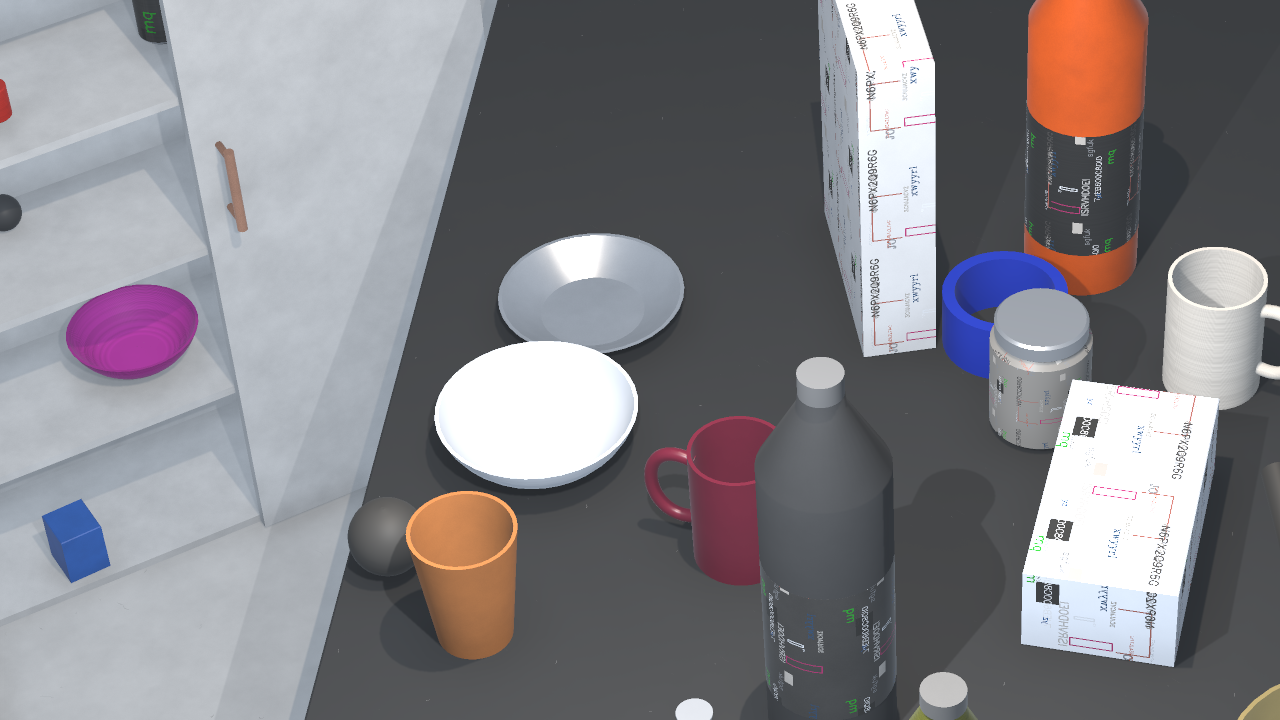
Query: quick q: the ball seen at <381, 536> under 4 meters from the cam?
Result: Yep.
Query: Is the plate seen at <591, 292> more remote from the camera than the bottle seen at <827, 557>?
Result: Yep.
Query: What distance is the cup seen at <467, 570> from the camera at? Measure in m. Leave out the unit.
Result: 2.21
Query: For this image, determine the depth of the spot at <828, 401>. Measure in m. Leave out the unit.
Result: 2.02
